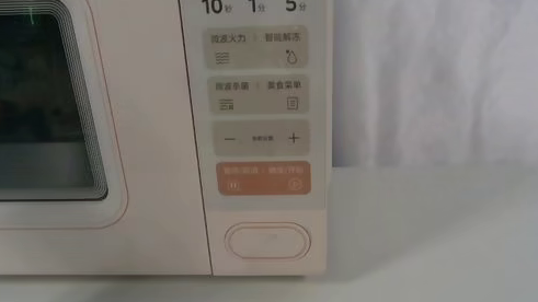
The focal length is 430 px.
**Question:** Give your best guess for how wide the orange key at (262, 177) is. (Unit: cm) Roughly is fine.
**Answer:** approx. 2 centimetres

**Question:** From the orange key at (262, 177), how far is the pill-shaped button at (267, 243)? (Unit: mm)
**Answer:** approx. 49 millimetres

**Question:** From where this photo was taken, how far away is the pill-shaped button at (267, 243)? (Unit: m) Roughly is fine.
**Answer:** approx. 0.29 metres

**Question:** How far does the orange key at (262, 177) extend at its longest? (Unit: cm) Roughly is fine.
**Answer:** approx. 6 centimetres

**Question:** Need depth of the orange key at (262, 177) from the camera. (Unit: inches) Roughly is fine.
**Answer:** approx. 11 inches

